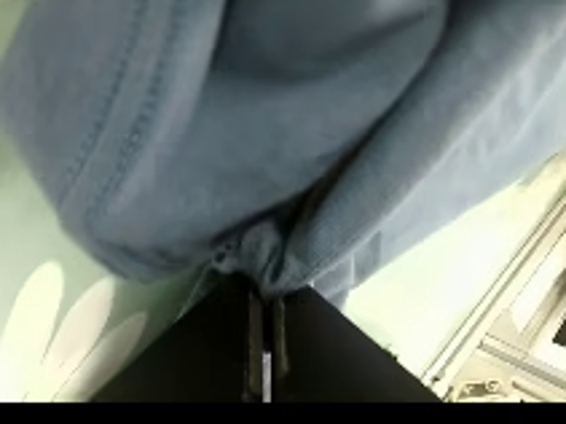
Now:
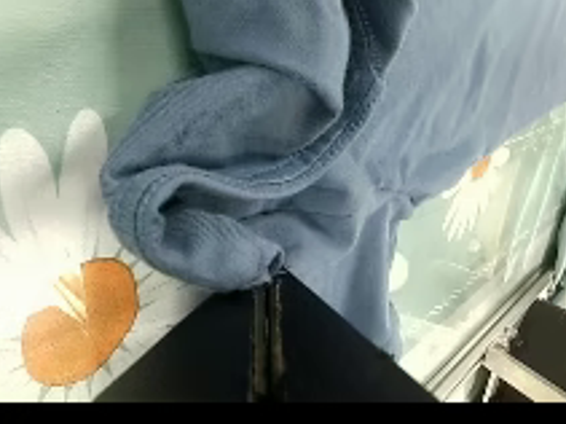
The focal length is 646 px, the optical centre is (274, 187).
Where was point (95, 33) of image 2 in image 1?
out of view
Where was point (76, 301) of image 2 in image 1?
out of view
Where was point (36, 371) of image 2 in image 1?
out of view
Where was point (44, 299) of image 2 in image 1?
out of view
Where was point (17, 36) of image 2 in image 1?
out of view
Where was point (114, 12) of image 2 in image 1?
out of view
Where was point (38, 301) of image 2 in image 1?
out of view
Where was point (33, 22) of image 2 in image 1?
out of view
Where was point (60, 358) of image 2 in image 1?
out of view
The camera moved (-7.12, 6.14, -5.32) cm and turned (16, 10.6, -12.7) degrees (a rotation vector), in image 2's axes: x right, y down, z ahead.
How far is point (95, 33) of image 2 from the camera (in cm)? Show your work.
Match in image 1: out of view, so can't triangulate
Depth by eye ≈ 15.7 cm
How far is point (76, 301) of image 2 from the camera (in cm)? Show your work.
Match in image 1: out of view, so can't triangulate
Depth by eye ≈ 17.9 cm
